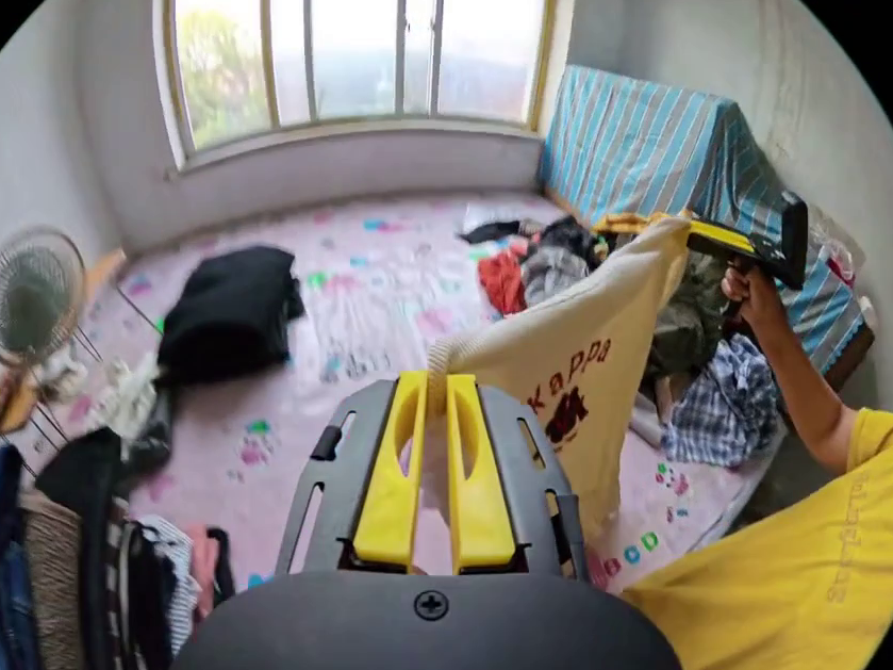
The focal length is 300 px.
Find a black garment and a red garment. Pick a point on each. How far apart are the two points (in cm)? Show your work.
Black garment: at (232, 315), depth ≈ 84.8 cm
Red garment: at (501, 276), depth ≈ 117.1 cm
Offset in the image plane ≈ 97.2 cm
Depth offset = 117.1 - 84.8 = 32.3 cm
Total distance = √(offset in the image plane² + depth offset²) = √(97.2² + 32.3²) = 102.4 cm
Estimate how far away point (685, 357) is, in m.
0.818
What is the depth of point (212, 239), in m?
1.742
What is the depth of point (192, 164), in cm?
141.2
